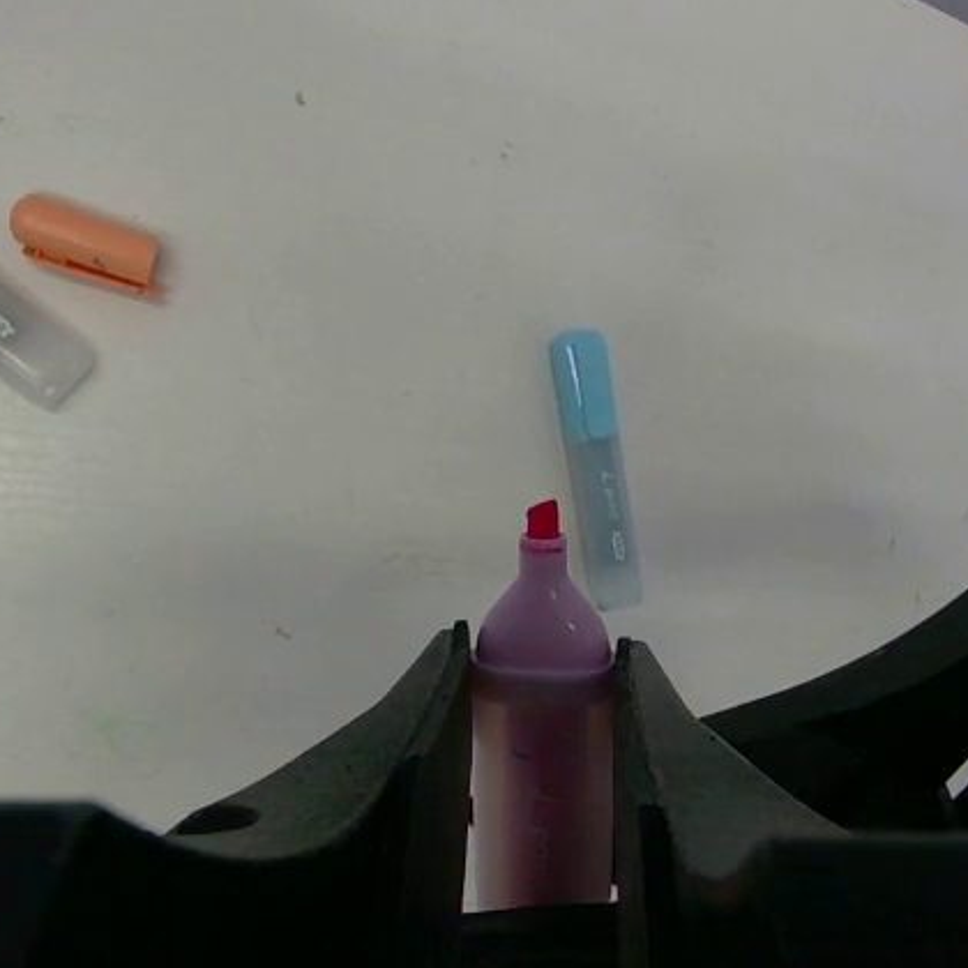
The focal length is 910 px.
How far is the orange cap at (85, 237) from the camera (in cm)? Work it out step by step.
Physical size ≈ 1.9 cm
Opposite edges: (75, 270), (94, 214)
Apparent size = sqrt((94 - 75)^2 + (270 - 214)^2) = 59 px
Depth = focal length * physical size / apparent size = 910 * 1.9 / 59 = 29.3 cm
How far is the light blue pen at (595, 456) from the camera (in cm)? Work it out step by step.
Physical size ≈ 11.7 cm
Opposite edges: (575, 330), (620, 605)
Apparent size = sqrt((620 - 575)^2 + (605 - 330)^2) = 279 px
Depth = focal length * physical size / apparent size = 910 * 11.7 / 279 = 38.2 cm
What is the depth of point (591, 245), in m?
0.387
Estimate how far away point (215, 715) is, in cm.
31.8
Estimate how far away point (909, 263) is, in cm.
48.4
